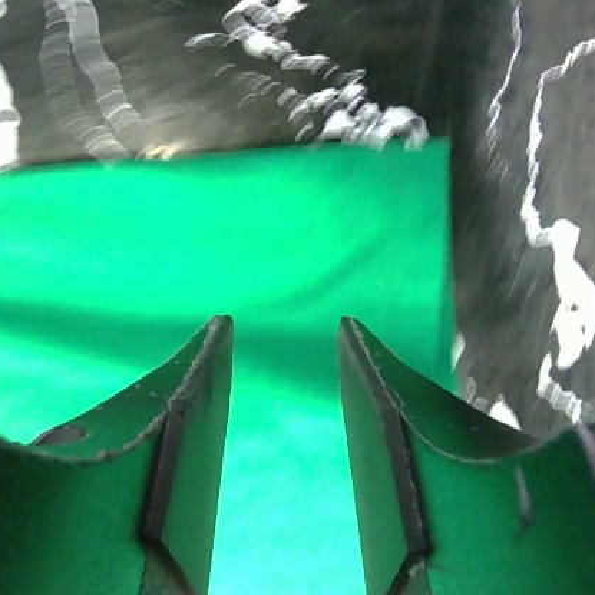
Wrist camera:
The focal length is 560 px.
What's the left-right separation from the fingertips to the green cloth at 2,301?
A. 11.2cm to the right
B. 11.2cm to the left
B
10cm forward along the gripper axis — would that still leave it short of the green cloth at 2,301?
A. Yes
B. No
B
